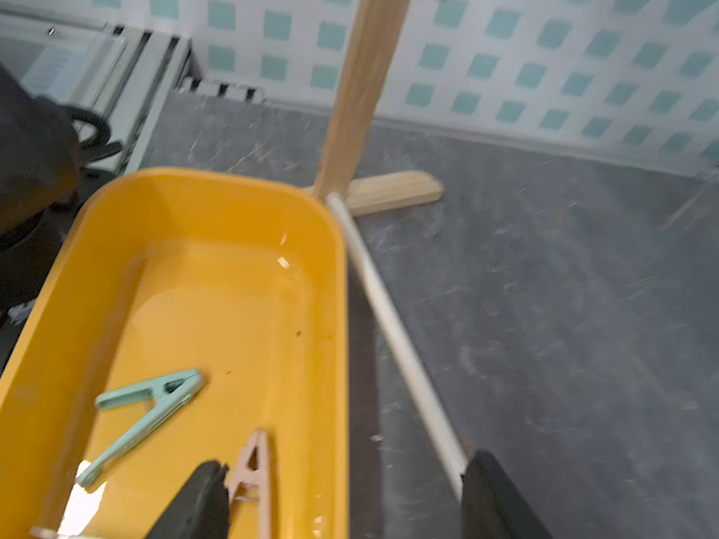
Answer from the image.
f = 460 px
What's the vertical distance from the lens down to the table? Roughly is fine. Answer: Approx. 30 cm.
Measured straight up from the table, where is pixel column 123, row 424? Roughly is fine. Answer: Approx. 0 cm.
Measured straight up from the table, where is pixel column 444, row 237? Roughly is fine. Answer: Approx. 0 cm.
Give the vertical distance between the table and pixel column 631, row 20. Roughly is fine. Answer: Approx. 11 cm.
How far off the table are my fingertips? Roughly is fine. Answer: Approx. 19 cm.
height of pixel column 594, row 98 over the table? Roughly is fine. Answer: Approx. 2 cm.
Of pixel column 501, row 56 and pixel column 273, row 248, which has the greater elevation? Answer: Pixel column 501, row 56.
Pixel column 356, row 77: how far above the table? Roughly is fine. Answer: Approx. 13 cm.
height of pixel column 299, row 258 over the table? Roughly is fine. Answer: Approx. 2 cm.
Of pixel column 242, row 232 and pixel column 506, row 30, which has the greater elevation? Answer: Pixel column 506, row 30.
